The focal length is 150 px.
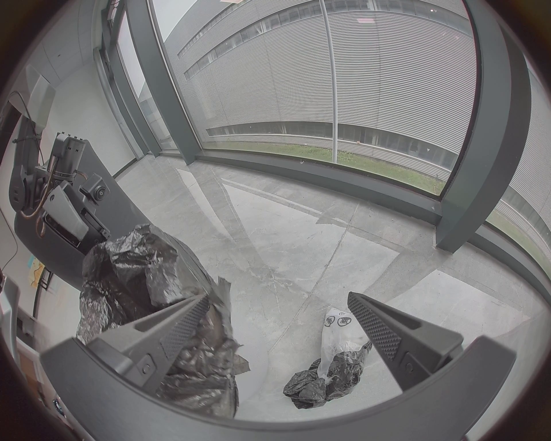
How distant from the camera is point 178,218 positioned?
21.37 inches

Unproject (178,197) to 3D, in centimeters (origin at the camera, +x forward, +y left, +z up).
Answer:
(65.9, 48.0, 11.6)

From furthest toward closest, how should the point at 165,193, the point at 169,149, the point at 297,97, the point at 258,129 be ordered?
the point at 169,149 → the point at 165,193 → the point at 258,129 → the point at 297,97

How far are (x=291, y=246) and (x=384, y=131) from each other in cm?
40.5

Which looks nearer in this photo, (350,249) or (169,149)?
(350,249)

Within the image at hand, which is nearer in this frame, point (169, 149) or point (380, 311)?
point (380, 311)

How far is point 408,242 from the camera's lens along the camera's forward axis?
0.282m

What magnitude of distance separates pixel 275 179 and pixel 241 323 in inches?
19.17

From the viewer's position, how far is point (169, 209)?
0.607 m

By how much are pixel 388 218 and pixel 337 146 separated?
0.272 meters

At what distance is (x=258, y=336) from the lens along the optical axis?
0.798 ft

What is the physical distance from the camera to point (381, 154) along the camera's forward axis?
353 mm

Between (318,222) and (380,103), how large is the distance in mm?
365

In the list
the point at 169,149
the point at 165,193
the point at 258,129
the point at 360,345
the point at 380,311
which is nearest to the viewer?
the point at 380,311

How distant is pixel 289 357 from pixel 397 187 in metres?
0.489

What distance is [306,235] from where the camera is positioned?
0.372 m

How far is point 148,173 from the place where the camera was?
46.84 inches

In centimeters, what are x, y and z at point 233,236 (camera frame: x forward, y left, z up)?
(42.4, 12.0, -4.4)

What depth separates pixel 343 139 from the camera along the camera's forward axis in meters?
0.402

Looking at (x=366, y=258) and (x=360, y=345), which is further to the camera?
(x=366, y=258)

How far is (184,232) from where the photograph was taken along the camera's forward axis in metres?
0.480

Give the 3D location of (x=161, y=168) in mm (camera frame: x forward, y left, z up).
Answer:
(1133, 1058, 493)

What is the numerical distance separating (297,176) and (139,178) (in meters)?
1.650
